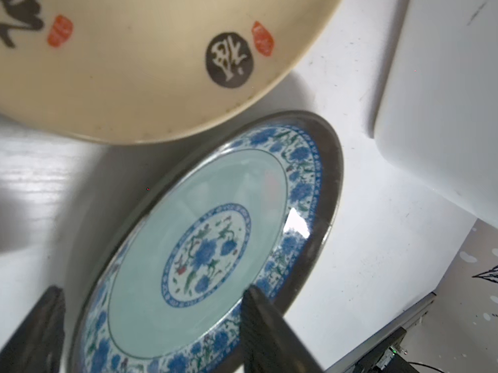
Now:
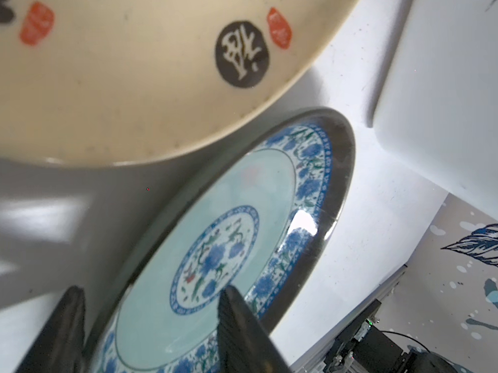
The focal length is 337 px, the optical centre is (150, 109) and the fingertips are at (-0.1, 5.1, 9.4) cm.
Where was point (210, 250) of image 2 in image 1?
[200, 244]
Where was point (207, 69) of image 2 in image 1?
[198, 71]
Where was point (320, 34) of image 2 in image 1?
[299, 43]
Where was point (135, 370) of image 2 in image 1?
[129, 356]
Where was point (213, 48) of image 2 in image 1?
[204, 54]
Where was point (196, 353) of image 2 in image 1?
[191, 349]
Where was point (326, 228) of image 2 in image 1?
[321, 233]
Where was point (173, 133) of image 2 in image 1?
[166, 122]
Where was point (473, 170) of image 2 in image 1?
[479, 182]
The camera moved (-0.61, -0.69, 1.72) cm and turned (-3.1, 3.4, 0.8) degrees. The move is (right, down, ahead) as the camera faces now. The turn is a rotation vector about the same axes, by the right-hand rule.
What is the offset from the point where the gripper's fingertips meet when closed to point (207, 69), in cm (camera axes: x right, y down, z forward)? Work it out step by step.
Same point in image 1: (198, 71)
Lens distortion: small
Without the rotation = (198, 71) rotated by (3.1, -3.4, -0.8) degrees = (177, 52)
Disparity in x = 177 - 207 = -30 px
Pixels from centre = 177 - 150 = 27 px
Depth = (focal length · move right - pixels from centre · move ahead) / disparity = (337 · (-0.61) - 27 · 1.72) / (-30) = (-205.57 - 46.44) / (-30) = -252.01 / (-30) = 8.4 cm
Right of the camera = (x - centre x) · depth / focal length = (207 - 150) · 8.4 / 337 = 1.4 cm
Down from the camera = (y - centre y) · depth / focal length = (69 - 109) · 8.4 / 337 = -1.0 cm
From the fingertips = (right, down, depth) - fingertips = (1.4, -1.0, 8.4) - (-0.1, 5.1, 9.4) = (1.5, -6.1, -1.0) cm
Would closing now pinch that exact spot? no
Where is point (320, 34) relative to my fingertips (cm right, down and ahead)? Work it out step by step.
Same point in image 1: (299, 43)
Lens distortion: small
Without the rotation = (299, 43) rotated by (3.1, -3.4, -0.8) degrees = (276, 24)
Disparity in x = 276 - 320 = -44 px
Pixels from centre = 276 - 150 = 126 px
Depth = (focal length · move right - pixels from centre · move ahead) / disparity = (337 · (-0.61) - 126 · 1.72) / (-44) = (-205.57 - 216.72) / (-44) = -422.29 / (-44) = 9.6 cm
Right of the camera = (x - centre x) · depth / focal length = (320 - 150) · 9.6 / 337 = 4.8 cm
Down from the camera = (y - centre y) · depth / focal length = (34 - 109) · 9.6 / 337 = -2.1 cm
From the fingertips = (right, down, depth) - fingertips = (4.8, -2.1, 9.6) - (-0.1, 5.1, 9.4) = (4.9, -7.2, 0.2) cm
Would closing now pinch that exact spot? no
